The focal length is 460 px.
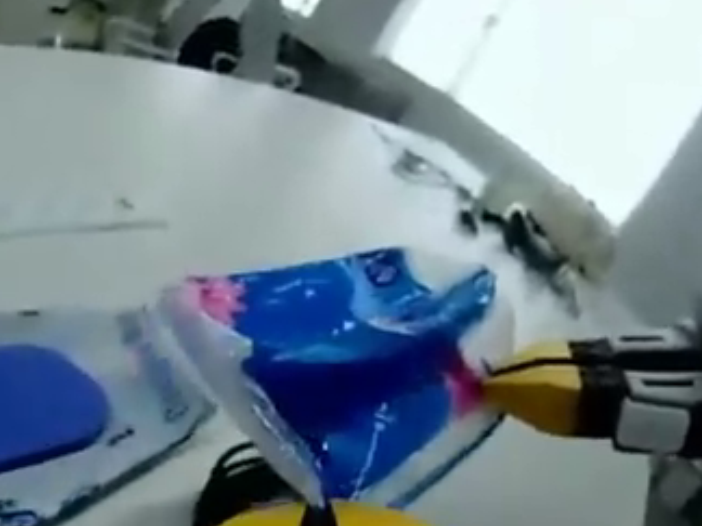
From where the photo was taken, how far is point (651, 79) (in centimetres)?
175.0

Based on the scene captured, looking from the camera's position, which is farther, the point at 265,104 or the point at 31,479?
the point at 265,104

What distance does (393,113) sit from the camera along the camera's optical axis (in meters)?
2.58

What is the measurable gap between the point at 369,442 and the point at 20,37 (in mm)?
3181

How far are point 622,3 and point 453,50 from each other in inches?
40.06

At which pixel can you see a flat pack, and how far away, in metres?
(7, 416), 0.176 metres

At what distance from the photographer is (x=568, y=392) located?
0.563 ft

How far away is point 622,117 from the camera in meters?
1.87

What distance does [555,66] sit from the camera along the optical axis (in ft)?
6.71

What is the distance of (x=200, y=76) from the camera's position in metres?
0.91

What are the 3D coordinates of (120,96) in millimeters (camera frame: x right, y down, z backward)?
(-350, -270, -619)

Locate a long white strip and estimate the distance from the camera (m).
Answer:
(7, 221), 0.297 m

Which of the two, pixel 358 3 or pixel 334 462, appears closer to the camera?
pixel 334 462

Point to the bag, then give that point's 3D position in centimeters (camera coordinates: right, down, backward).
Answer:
(352, 353), at (0.1, 3.1, -15.7)

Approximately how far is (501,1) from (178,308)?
2.66 metres

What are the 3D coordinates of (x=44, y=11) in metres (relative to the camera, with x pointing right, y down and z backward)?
(-1.859, -1.668, -2.108)

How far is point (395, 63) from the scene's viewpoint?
101.15 inches

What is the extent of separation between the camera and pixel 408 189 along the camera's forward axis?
0.96 meters

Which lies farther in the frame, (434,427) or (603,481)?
(603,481)

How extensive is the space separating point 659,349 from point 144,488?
0.27 metres
